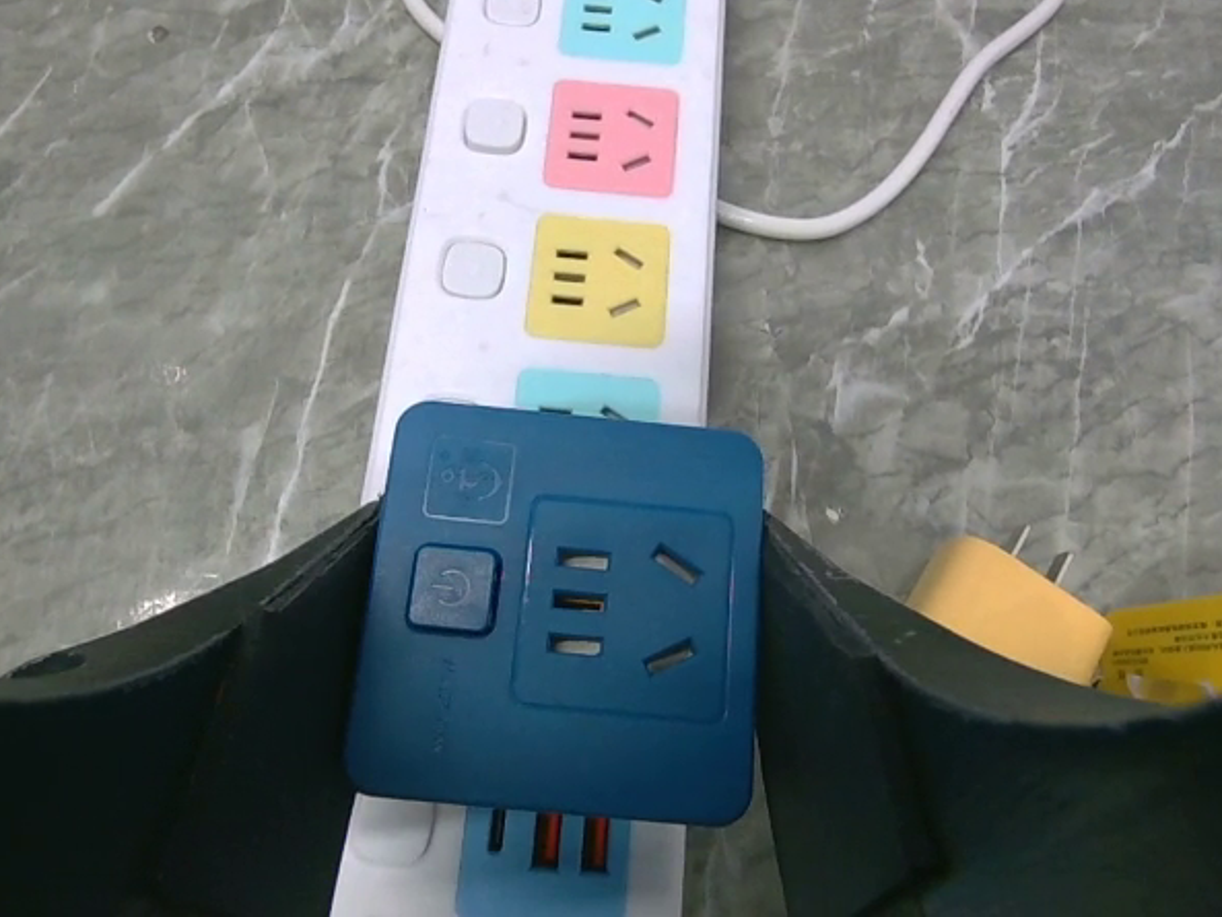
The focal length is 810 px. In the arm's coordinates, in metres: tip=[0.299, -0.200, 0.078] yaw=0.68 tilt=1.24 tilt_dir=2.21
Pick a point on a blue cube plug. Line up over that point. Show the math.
Blue cube plug: pixel (565, 613)
Where the gripper would land: (569, 523)
Offset right in the image ≈ -0.001 m
Offset up in the image ≈ -0.020 m
Image right, in the arm's axes = (cos(yaw), sin(yaw)) = (cos(0.68), sin(0.68)) = (0.778, 0.629)
Image up, in the arm's axes = (-sin(yaw), cos(yaw)) = (-0.629, 0.778)
Move = offset right · image right + offset up · image up = -0.001 · (0.778, 0.629) + (-0.020) · (-0.629, 0.778) = (0.012, -0.016) m
Goal = tip + move = (0.299, -0.200) + (0.012, -0.016) = (0.311, -0.216) m
Distance to move = √(0.012² + (-0.016)²) = 0.02000 m
Lined up before moving (within 0.02 m)? 0.02000 ≥ 0.02, so no
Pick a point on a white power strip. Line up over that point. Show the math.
White power strip: pixel (555, 289)
Where the gripper would land: (569, 523)
Offset right in the image ≈ -0.003 m
Offset up in the image ≈ 0.062 m
Image right, in the arm's axes = (cos(yaw), sin(yaw)) = (cos(0.68), sin(0.68)) = (0.778, 0.629)
Image up, in the arm's axes = (-sin(yaw), cos(yaw)) = (-0.629, 0.778)
Move = offset right · image right + offset up · image up = -0.003 · (0.778, 0.629) + 0.062 · (-0.629, 0.778) = (-0.041, 0.046) m
Goal = tip + move = (0.299, -0.200) + (-0.041, 0.046) = (0.258, -0.154) m
Distance to move = √((-0.041)² + 0.046²) = 0.062 m
Lined up before moving (within 0.02 m)? 0.062 ≥ 0.02, so no
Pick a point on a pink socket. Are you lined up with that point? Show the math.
Pink socket: pixel (611, 132)
Where the gripper would land: (569, 523)
Offset right in the image ≈ 0.009 m
Offset up in the image ≈ 0.107 m
Image right, in the arm's axes = (cos(yaw), sin(yaw)) = (cos(0.68), sin(0.68)) = (0.778, 0.629)
Image up, in the arm's axes = (-sin(yaw), cos(yaw)) = (-0.629, 0.778)
Move = offset right · image right + offset up · image up = 0.009 · (0.778, 0.629) + 0.107 · (-0.629, 0.778) = (-0.060, 0.089) m
Goal = tip + move = (0.299, -0.200) + (-0.060, 0.089) = (0.239, -0.111) m
Distance to move = √((-0.060)² + 0.089²) = 0.107 m
Lined up (within 0.02 m)? 0.107 ≥ 0.02, so no
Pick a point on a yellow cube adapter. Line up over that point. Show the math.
Yellow cube adapter: pixel (977, 588)
Where the gripper would land: (569, 523)
Offset right in the image ≈ 0.099 m
Offset up in the image ≈ -0.004 m
Image right, in the arm's axes = (cos(yaw), sin(yaw)) = (cos(0.68), sin(0.68)) = (0.778, 0.629)
Image up, in the arm's axes = (-sin(yaw), cos(yaw)) = (-0.629, 0.778)
Move = offset right · image right + offset up · image up = 0.099 · (0.778, 0.629) + (-0.004) · (-0.629, 0.778) = (0.080, 0.059) m
Goal = tip + move = (0.299, -0.200) + (0.080, 0.059) = (0.379, -0.141) m
Distance to move = √(0.080² + 0.059²) = 0.099 m
Lined up before moving (within 0.02 m)? 0.099 ≥ 0.02, so no
